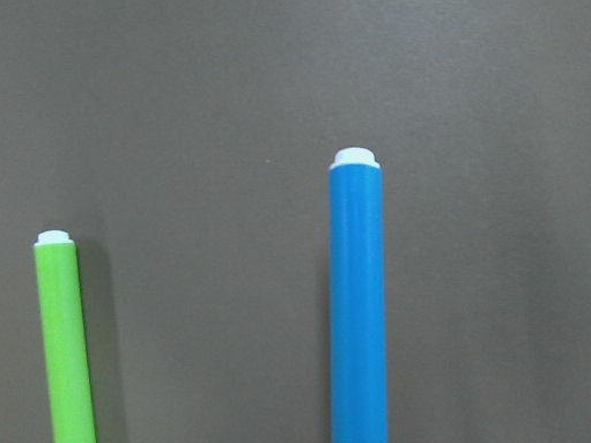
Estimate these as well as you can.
[INFO] the spot at pixel (x=245, y=98) depth value (centimeters): 22
[INFO] the spot at pixel (x=68, y=67) / the spot at pixel (x=108, y=211) distance (centimeters): 7
[INFO] the spot at pixel (x=145, y=94) depth from viewpoint (centimeters): 23
[INFO] the spot at pixel (x=518, y=21) z-depth (centimeters): 21
[INFO] camera-to-spot at pixel (x=573, y=207) distance (centimeters): 20
[INFO] the spot at pixel (x=108, y=211) range from camera (centimeters): 23
[INFO] more distant of the spot at pixel (x=68, y=67) / the spot at pixel (x=360, y=361): spot at pixel (x=68, y=67)
